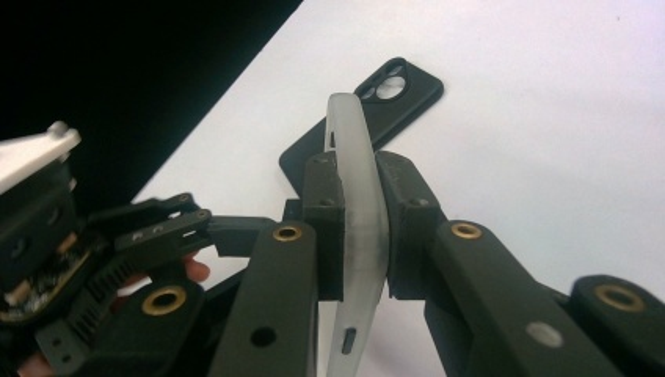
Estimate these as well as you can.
Question: For my depth test, please say which of the surface at x=496, y=24 and the surface at x=512, y=184 is the farther object.
A: the surface at x=512, y=184
B: the surface at x=496, y=24
Answer: B

Question: In this picture, how far from the camera is the surface at x=267, y=285?
A: 1.8cm
B: 6.0cm
C: 3.3cm
D: 1.0cm
Answer: B

Question: So is the surface at x=579, y=226 further from the camera than 30cm, would you say?
A: No
B: Yes
Answer: A

